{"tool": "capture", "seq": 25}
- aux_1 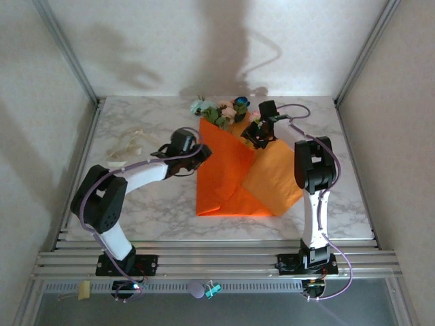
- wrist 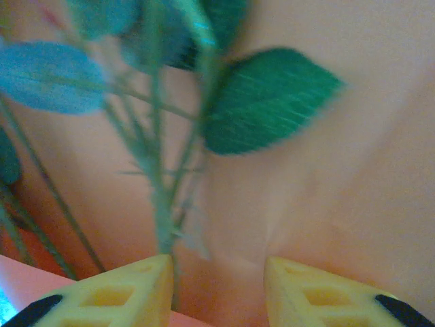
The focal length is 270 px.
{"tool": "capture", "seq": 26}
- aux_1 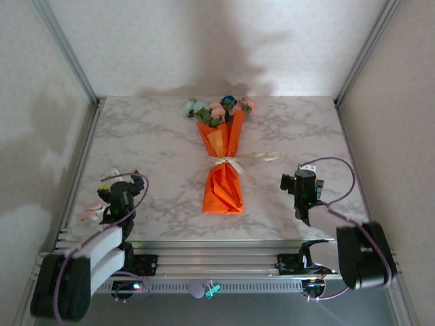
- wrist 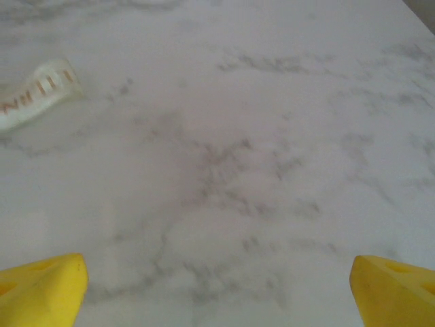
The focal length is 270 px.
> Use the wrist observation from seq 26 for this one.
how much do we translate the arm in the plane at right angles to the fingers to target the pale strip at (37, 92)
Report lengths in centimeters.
left by 11.1 centimetres / up by 4.5 centimetres
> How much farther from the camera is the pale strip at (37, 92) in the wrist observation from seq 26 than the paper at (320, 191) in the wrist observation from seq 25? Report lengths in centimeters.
8.4 centimetres
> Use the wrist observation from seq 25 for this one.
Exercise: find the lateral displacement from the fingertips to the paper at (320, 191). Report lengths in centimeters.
right by 2.9 centimetres
